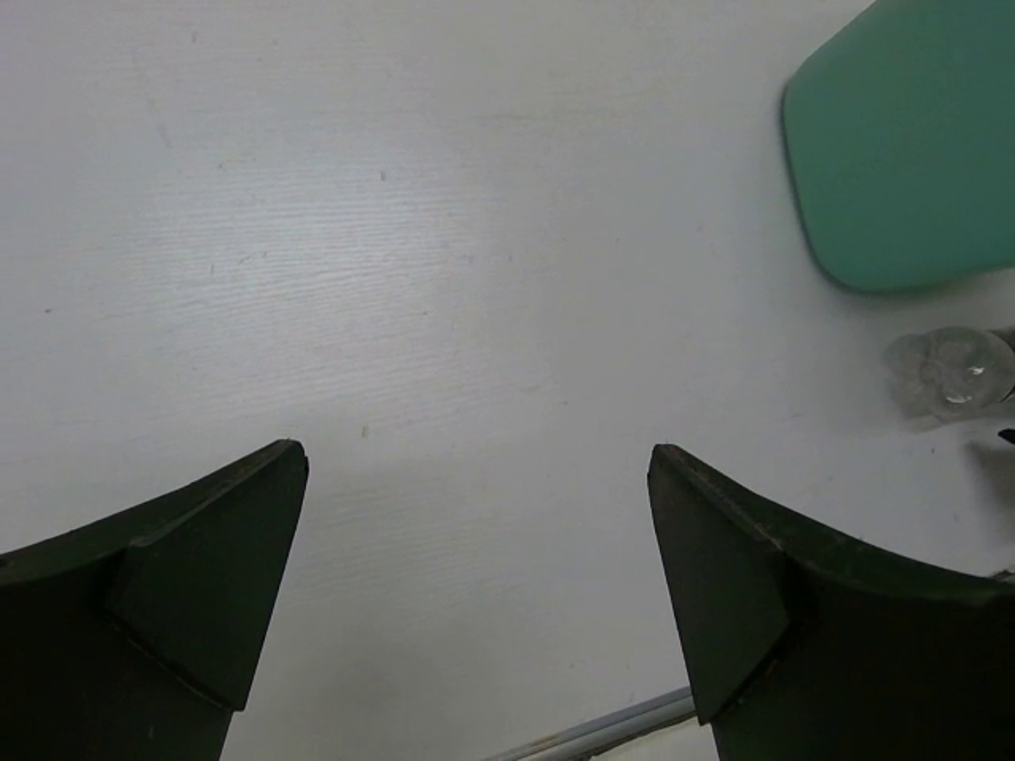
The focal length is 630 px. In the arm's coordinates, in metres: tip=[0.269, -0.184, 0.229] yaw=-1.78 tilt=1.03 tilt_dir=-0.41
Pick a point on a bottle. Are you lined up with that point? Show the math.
Bottle: at (953, 373)
Where the gripper would land if lowered vertically: (367, 455)
Gap right in the image ~ 0.388 m
Gap up in the image ~ 0.056 m
Image right, in the arm's axes = (cos(yaw), sin(yaw)) = (cos(-1.78), sin(-1.78)) = (-0.208, -0.978)
Image up, in the arm's axes = (-sin(yaw), cos(yaw)) = (0.978, -0.208)
Move = gap right * image right + gap up * image up = 0.388 * (-0.208, -0.978) + 0.056 * (0.978, -0.208) = (-0.026, -0.391) m
New position = tip + move = (0.269, -0.184) + (-0.026, -0.391) = (0.243, -0.575) m
Length of the move = sqrt((-0.026)**2 + (-0.391)**2) = 0.392 m
Lined up (within 0.02 m)? 0.392 >= 0.02, so no
